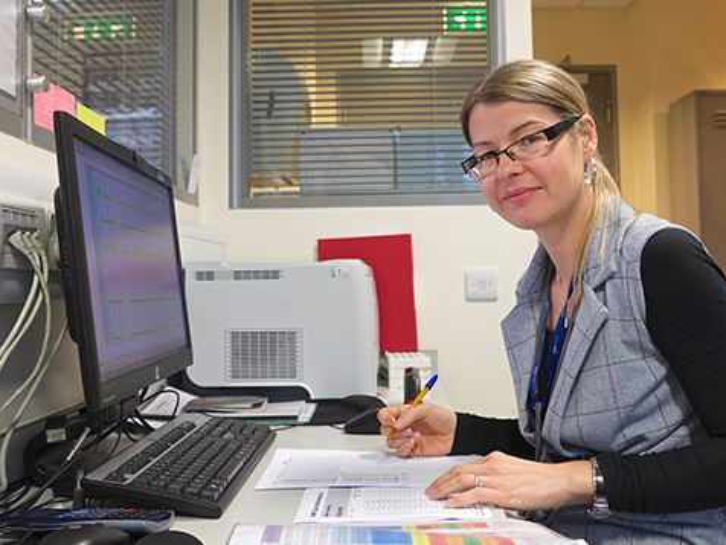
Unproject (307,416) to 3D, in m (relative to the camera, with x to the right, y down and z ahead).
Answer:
(-0.12, 0.32, 1.42)

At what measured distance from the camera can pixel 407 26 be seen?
94.0 inches

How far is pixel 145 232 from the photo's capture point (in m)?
1.14

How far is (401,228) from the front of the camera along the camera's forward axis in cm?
225

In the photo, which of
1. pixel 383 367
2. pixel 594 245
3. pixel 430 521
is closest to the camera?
pixel 430 521

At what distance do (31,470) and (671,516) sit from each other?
3.00 feet

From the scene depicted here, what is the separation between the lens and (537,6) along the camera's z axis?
4.50 meters

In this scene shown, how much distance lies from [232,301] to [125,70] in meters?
0.73

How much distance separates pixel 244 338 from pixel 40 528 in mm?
905

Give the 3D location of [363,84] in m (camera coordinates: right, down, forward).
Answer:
(0.00, -0.70, 2.39)

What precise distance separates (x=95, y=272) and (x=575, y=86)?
2.63 feet

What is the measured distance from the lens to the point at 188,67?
2.25 m

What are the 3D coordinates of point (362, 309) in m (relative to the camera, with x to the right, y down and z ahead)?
(0.00, 0.09, 1.63)

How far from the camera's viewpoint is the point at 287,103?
241 cm

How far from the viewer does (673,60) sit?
4161 mm

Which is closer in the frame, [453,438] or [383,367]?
[453,438]

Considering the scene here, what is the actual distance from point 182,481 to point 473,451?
1.72ft

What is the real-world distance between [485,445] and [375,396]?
0.54m

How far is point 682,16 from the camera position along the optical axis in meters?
4.16

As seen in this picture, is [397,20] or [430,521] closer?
[430,521]

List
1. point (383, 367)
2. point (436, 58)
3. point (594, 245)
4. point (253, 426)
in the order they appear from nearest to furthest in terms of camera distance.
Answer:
point (594, 245), point (253, 426), point (383, 367), point (436, 58)

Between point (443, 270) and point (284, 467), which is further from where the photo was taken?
point (443, 270)

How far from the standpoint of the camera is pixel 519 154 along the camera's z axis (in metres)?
1.03
